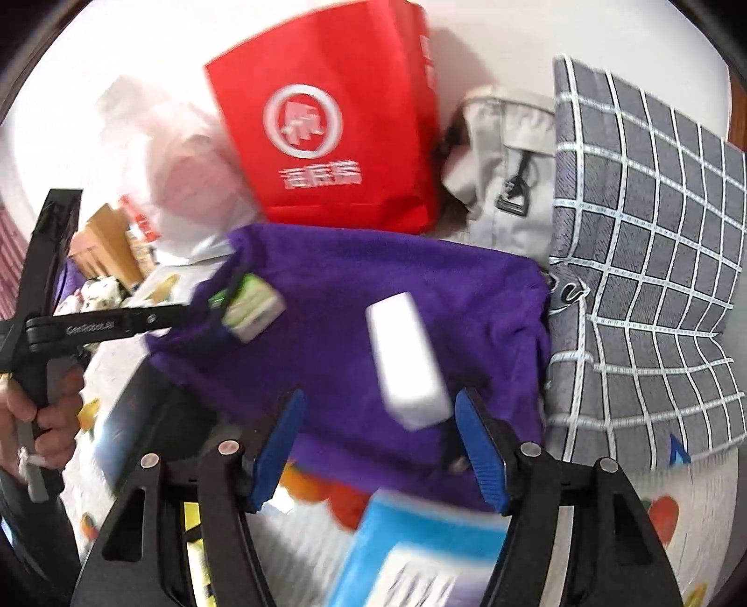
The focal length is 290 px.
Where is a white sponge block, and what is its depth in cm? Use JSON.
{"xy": [409, 360], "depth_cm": 16.3}
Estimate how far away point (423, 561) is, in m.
0.092
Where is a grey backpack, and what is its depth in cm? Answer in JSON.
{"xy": [509, 187], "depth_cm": 22.9}
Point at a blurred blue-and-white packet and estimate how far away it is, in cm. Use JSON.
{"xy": [420, 551], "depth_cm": 9.6}
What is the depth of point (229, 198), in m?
0.335
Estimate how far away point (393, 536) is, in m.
0.103
